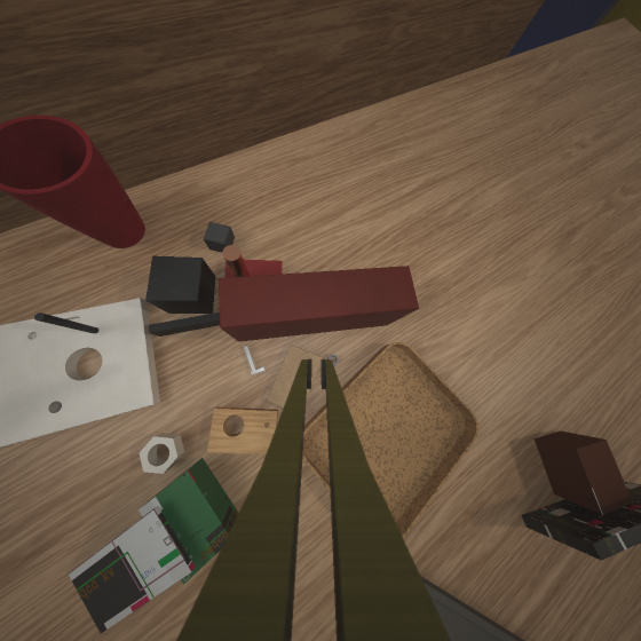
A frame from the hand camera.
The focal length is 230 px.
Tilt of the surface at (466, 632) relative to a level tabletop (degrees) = 0°
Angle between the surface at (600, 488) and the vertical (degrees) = 90°
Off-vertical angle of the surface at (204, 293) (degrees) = 1°
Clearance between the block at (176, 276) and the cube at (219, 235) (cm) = 3.5 cm
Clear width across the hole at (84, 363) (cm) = 3.5 cm
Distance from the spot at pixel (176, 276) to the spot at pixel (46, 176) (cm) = 16.1 cm
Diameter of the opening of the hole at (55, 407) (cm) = 1.2 cm
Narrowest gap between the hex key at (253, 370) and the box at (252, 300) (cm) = 0.6 cm
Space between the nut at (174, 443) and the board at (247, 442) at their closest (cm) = 2.6 cm
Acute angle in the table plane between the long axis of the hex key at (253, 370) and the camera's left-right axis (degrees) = 68°
